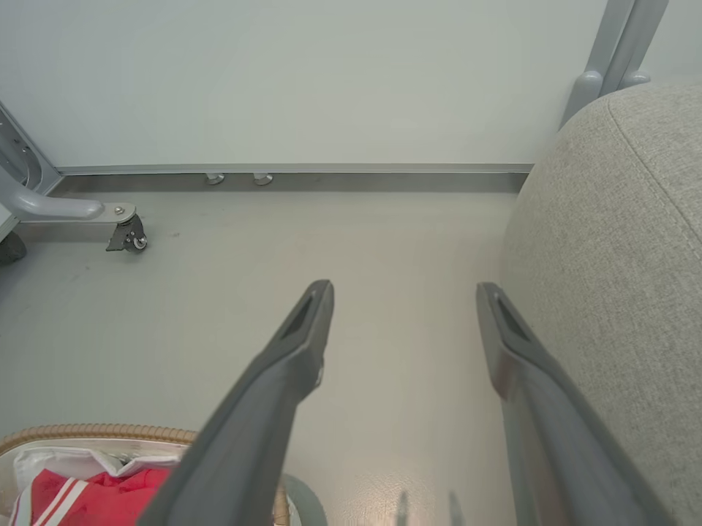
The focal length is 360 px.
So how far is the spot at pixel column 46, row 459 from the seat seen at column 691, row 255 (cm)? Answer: about 50.4 centimetres
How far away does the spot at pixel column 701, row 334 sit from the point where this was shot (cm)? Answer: about 14.2 centimetres
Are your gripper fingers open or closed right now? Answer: My gripper fingers are open, with a gap between them.
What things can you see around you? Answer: I can see a white panel, a caster wheel on a grey leg, a rounded grey fabric piece, a woven-rimmed container with red and white cloth, and my gripper fingers.
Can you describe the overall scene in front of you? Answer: I'm looking down at a smooth, pale grey floor, with my two grey gripper fingers reaching into view. A white panel on a metal frame stands across the back, and a rounded piece covered in light grey fabric fills the right side. At the lower left is part of a container with a woven rim, holding red and white cloth.
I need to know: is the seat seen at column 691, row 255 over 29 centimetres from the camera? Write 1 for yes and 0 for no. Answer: 0
